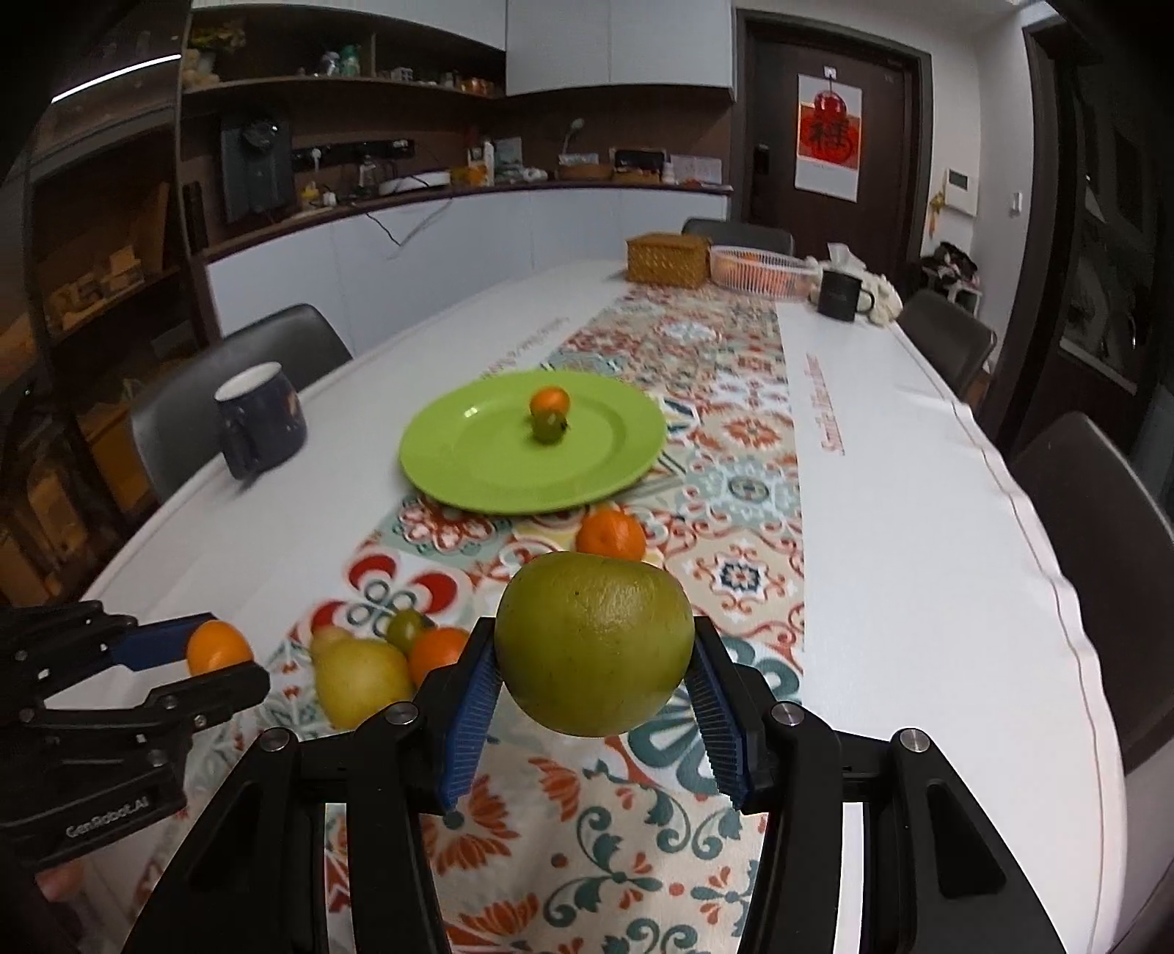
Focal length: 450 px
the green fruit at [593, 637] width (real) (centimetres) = 4.4
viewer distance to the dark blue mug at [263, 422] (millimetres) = 334
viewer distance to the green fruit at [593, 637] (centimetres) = 8.9
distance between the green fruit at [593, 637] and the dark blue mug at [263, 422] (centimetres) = 40.7
